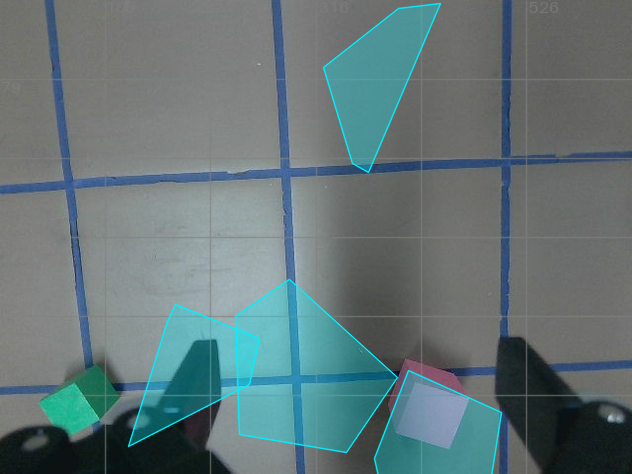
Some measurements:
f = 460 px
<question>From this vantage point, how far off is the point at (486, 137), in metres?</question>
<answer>0.495 meters.</answer>
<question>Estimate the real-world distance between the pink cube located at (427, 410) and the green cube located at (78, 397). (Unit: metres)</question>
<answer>0.368 meters.</answer>
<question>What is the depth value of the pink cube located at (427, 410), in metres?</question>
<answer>0.470 meters.</answer>
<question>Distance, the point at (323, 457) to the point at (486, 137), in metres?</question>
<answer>0.408 meters.</answer>
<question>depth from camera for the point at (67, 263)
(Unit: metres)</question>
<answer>0.515 meters.</answer>
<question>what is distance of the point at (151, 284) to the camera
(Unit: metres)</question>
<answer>0.518 meters.</answer>
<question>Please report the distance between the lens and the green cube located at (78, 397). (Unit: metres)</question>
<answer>0.492 meters.</answer>
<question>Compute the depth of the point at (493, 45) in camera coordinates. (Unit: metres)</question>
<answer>0.483 meters.</answer>
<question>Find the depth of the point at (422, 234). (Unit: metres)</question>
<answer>0.509 meters.</answer>
